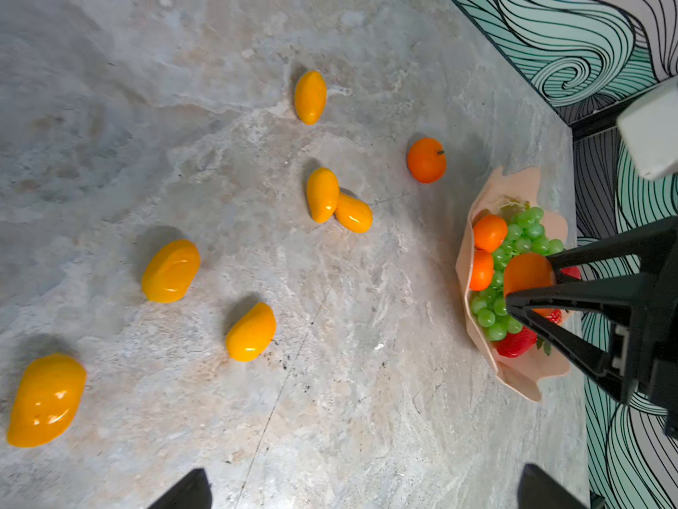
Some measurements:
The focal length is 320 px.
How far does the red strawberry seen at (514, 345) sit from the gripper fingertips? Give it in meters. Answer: 0.320 m
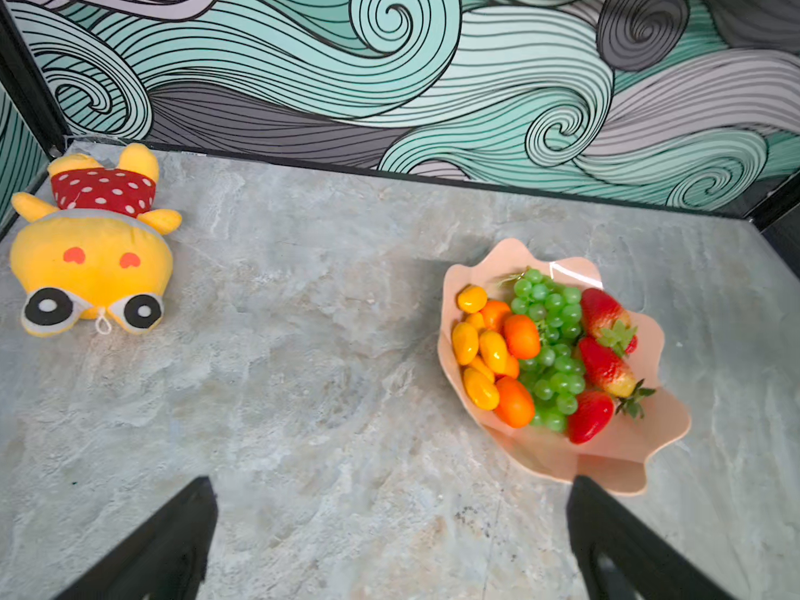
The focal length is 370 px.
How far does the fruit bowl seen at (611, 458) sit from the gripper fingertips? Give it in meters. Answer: 0.324 m
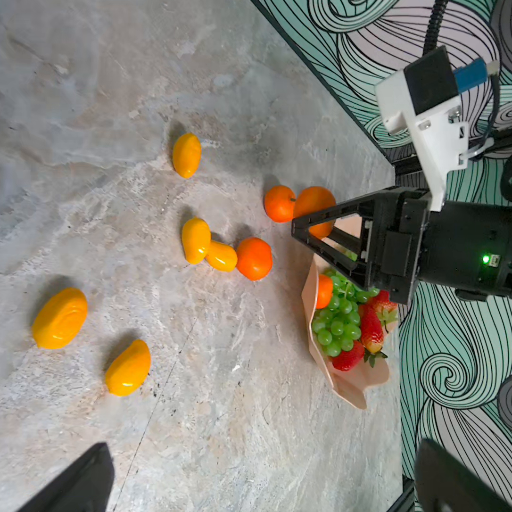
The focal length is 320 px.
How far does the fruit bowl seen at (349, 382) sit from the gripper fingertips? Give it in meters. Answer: 0.378 m
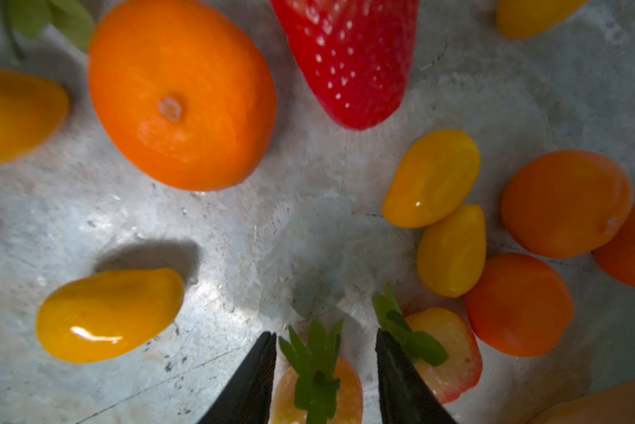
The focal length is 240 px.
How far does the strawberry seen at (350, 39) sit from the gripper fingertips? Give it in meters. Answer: 0.097 m
